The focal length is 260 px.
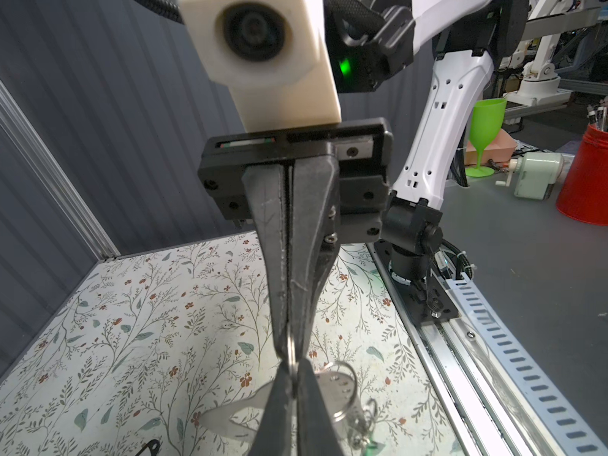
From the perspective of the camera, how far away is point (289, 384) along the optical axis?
8.0 cm

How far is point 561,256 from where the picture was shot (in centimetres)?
45.6

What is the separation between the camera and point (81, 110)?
1.829ft

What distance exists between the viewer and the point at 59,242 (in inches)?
24.33

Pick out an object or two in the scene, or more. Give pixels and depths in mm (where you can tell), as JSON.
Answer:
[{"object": "flat silver key", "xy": [230, 411], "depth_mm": 343}, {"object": "thin metal keyring", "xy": [291, 349]}]

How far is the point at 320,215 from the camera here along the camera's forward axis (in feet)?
0.365

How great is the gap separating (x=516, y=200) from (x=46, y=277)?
1.094 metres

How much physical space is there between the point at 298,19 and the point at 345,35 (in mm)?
139

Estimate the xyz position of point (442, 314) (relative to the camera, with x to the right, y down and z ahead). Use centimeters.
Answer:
(21.0, 12.3, 40.0)

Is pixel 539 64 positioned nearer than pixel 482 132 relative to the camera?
No

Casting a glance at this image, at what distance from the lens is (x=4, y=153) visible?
1.736 feet

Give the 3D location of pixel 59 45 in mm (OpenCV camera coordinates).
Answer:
(-494, -345, 494)

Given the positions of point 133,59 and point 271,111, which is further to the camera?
point 133,59

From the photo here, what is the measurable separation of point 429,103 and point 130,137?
2.099 ft

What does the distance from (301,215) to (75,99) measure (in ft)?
2.349

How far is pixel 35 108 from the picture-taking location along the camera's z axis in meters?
0.548

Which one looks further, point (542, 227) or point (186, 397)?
point (542, 227)

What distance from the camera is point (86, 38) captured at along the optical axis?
1.618 ft
